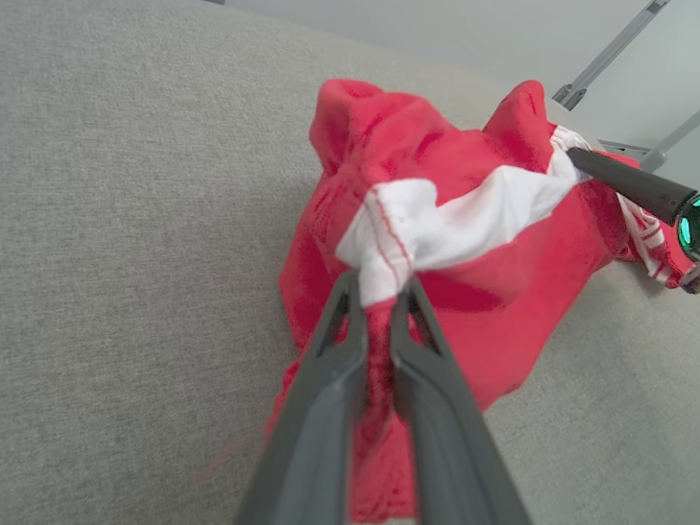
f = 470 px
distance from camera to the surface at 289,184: 28.5 centimetres
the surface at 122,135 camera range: 25.2 centimetres
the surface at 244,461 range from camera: 19.6 centimetres
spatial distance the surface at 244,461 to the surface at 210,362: 4.3 centimetres
